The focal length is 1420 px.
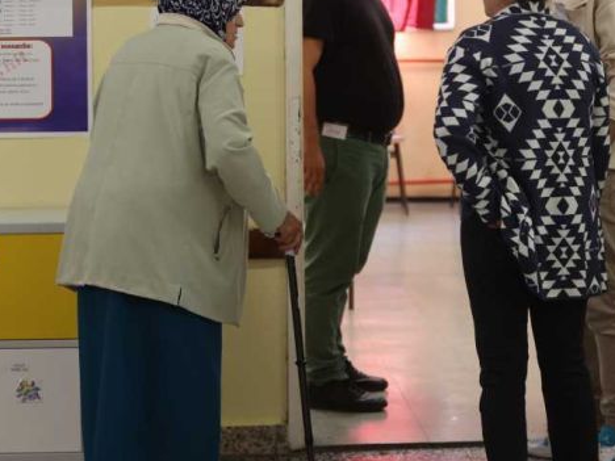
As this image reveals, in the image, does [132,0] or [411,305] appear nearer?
[132,0]

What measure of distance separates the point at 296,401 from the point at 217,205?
3.01 ft

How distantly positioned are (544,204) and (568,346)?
35 centimetres

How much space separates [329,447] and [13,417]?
3.14 feet

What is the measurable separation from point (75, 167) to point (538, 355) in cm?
146

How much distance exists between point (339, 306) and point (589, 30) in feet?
4.61

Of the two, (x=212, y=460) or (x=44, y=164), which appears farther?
(x=44, y=164)

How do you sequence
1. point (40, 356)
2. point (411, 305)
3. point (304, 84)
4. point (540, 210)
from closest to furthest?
point (540, 210), point (40, 356), point (304, 84), point (411, 305)

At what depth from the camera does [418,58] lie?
10.8 meters

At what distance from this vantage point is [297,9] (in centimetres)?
397

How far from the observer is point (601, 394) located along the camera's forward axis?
4.01 m

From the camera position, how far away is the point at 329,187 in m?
4.65

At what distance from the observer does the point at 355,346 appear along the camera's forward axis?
5.84m

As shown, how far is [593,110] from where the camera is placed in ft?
10.7

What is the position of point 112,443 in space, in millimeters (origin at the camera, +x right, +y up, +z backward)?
(-451, -492, -3285)

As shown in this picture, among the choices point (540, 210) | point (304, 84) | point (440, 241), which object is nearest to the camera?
point (540, 210)

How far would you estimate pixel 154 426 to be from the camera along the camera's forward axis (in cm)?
333

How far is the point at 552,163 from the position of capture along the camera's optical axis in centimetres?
310

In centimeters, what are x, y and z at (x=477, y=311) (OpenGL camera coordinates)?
(38, -18, -320)

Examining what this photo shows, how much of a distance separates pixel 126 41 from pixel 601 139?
4.09 feet

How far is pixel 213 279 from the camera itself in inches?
130

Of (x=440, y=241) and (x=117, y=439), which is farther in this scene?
(x=440, y=241)

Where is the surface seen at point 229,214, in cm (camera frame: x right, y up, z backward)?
(-19, 4, -336)
